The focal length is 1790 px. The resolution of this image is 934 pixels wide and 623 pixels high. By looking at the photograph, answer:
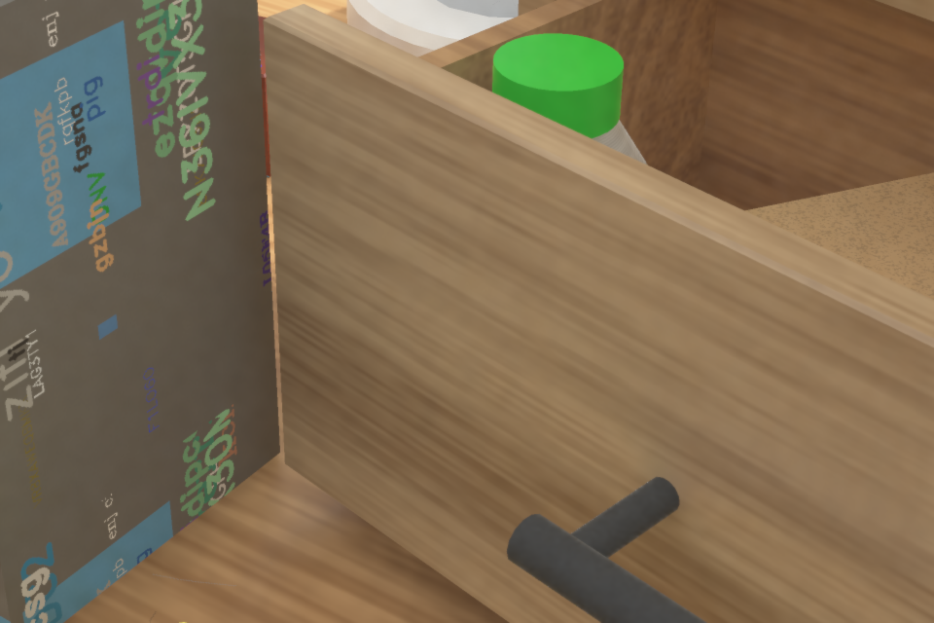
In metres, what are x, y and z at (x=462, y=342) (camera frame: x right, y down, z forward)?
(-0.001, 0.007, 0.391)

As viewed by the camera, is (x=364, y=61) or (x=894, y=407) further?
(x=364, y=61)

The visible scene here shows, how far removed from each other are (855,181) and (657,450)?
0.166 meters

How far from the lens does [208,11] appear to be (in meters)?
0.407

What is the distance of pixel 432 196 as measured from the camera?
379 mm

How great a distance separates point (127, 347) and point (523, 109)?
121mm

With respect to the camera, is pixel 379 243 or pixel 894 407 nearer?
pixel 894 407

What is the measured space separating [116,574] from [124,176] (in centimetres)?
10.9

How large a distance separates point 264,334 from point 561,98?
0.378ft

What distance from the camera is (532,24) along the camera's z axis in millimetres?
454

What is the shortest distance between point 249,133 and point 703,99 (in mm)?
151

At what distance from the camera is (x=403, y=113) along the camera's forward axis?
37.5cm

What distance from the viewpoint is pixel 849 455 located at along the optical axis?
320 millimetres

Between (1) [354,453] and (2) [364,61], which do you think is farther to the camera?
(1) [354,453]

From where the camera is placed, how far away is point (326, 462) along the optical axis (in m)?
0.453

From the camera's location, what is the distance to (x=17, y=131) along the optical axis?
0.369 m

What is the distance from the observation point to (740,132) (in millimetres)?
519

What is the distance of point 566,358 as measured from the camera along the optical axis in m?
0.368

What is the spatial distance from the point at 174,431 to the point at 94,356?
0.142 feet

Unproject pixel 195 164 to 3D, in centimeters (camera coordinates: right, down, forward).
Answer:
(-6.4, -3.5, 42.2)

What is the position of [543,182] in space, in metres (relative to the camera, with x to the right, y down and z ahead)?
(0.015, -0.025, 0.352)

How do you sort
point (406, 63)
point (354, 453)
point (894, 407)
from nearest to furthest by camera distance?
point (894, 407)
point (406, 63)
point (354, 453)

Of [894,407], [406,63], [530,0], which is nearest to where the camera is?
[894,407]
